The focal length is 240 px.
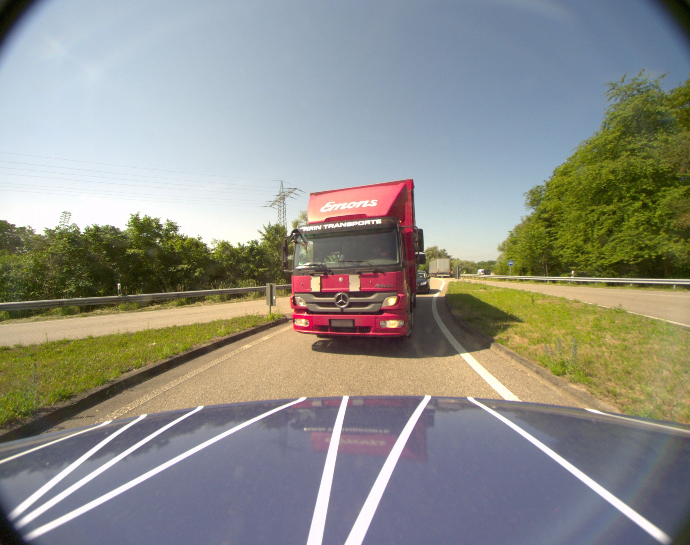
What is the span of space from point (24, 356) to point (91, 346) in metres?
0.96

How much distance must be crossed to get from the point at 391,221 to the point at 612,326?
599 centimetres

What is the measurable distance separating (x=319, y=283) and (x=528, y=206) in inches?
2305

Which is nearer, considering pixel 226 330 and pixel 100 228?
pixel 226 330

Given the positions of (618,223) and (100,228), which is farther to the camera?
(618,223)

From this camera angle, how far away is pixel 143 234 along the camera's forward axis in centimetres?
1625

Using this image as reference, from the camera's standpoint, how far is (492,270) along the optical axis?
40.4m

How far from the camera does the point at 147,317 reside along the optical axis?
1041 centimetres

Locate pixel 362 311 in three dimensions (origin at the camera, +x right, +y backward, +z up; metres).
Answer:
(0.27, -4.10, -0.61)

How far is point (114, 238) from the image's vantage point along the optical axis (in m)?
15.5

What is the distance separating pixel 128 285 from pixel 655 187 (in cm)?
4176

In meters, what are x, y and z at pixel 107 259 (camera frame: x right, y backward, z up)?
(-16.59, -16.84, 1.08)

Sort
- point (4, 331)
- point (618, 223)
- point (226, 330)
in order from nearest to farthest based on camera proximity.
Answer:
1. point (226, 330)
2. point (4, 331)
3. point (618, 223)

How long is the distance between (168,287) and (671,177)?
1583 inches

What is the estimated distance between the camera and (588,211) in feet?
77.8

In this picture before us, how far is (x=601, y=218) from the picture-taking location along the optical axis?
74.7 feet

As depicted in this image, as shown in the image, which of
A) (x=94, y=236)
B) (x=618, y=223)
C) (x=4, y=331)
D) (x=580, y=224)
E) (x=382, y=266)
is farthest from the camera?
(x=580, y=224)

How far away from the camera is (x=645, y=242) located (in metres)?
18.5

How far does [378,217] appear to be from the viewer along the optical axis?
177 inches

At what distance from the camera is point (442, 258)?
158 feet

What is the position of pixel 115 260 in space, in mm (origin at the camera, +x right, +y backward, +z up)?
(-15166, -15898, 952)

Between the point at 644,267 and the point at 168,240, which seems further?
the point at 644,267

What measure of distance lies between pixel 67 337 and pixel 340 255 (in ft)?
28.4
